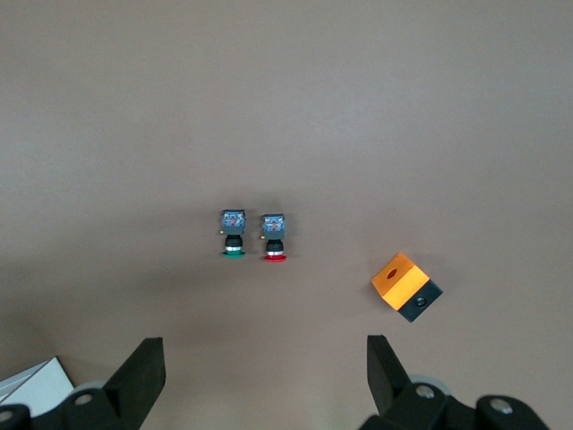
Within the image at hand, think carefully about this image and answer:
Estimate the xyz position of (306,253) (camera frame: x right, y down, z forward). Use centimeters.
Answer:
(3.1, 6.3, 60.1)

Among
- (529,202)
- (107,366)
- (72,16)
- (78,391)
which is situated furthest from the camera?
(107,366)

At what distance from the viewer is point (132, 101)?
1.821 ft

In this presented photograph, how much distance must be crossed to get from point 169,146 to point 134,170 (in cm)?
7.3

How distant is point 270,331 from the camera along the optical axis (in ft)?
2.059

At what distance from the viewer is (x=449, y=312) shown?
62.0 centimetres

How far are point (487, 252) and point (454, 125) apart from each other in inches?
8.92

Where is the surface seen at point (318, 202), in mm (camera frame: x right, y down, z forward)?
(50, -23, 586)

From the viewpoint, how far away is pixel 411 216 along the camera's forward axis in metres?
0.588

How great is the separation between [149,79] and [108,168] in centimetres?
16.2

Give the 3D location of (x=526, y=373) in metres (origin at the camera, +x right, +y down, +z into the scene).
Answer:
(0.446, 0.293, 0.642)

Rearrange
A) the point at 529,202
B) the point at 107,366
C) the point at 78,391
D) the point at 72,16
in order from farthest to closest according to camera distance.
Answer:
the point at 107,366
the point at 529,202
the point at 72,16
the point at 78,391

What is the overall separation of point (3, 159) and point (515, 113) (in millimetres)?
847

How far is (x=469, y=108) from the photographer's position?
21.87 inches

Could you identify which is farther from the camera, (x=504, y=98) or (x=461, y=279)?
(x=461, y=279)

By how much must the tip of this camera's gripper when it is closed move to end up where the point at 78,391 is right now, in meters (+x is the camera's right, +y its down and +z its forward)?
(-0.057, -0.003, -0.053)

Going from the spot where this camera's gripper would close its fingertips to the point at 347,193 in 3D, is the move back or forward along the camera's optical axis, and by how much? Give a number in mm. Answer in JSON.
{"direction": "forward", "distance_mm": 418}

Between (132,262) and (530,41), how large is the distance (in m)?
0.743

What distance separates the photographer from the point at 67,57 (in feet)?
1.782

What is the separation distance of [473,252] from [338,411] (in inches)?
15.30

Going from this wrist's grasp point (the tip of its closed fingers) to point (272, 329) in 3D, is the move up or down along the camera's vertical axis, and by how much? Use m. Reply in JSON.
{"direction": "down", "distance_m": 0.144}

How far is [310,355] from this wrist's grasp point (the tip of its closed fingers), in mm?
514

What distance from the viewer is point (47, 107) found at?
55.7cm

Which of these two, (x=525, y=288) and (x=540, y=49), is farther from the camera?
(x=525, y=288)

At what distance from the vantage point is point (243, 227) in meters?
0.570

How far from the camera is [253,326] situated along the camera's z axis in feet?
2.054
